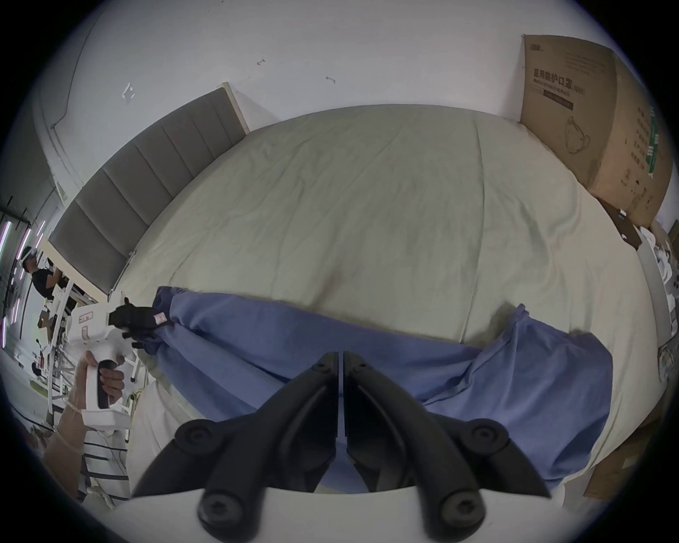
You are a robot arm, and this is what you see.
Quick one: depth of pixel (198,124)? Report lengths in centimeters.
63.3 centimeters
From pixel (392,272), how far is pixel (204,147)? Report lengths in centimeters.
106.8 centimeters
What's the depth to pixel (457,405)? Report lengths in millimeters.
120 millimeters
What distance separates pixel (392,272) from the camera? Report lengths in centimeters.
21.6 centimeters
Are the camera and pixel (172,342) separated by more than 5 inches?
yes
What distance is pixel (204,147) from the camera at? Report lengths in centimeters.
71.7 centimeters
